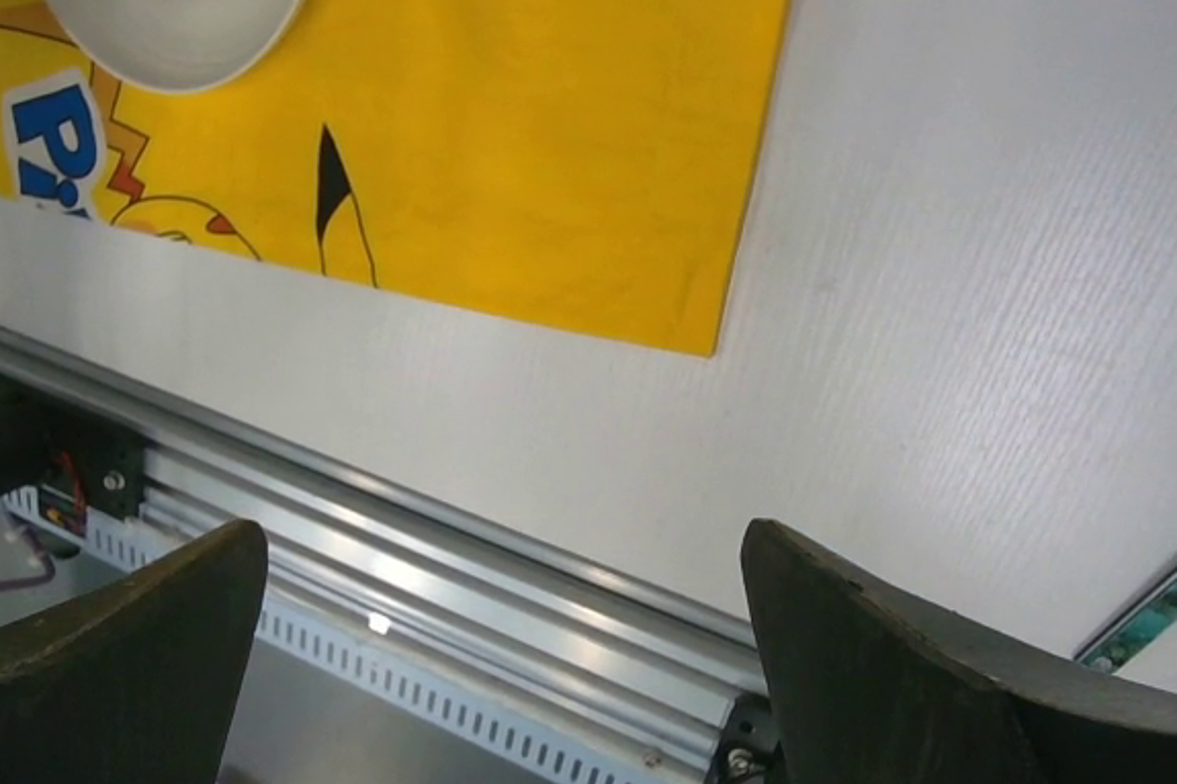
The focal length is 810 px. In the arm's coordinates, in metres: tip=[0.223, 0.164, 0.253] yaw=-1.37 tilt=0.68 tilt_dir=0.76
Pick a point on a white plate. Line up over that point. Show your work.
White plate: pixel (175, 5)
Spot straight below the gripper: (717, 317)
Gap right in the image: about -0.292 m
Gap up in the image: about 0.143 m
Image right, in the arm's axes = (cos(yaw), sin(yaw)) = (cos(-1.37), sin(-1.37)) = (0.199, -0.980)
Image up, in the arm's axes = (-sin(yaw), cos(yaw)) = (0.980, 0.199)
Move = gap right * image right + gap up * image up = -0.292 * (0.199, -0.980) + 0.143 * (0.980, 0.199) = (0.082, 0.315) m
Target = tip + move = (0.223, 0.164) + (0.082, 0.315) = (0.305, 0.479) m
Length of the move = sqrt(0.082^2 + 0.315^2) = 0.325 m
Lined up before moving (within 0.02 m)? 0.325 >= 0.02, so no
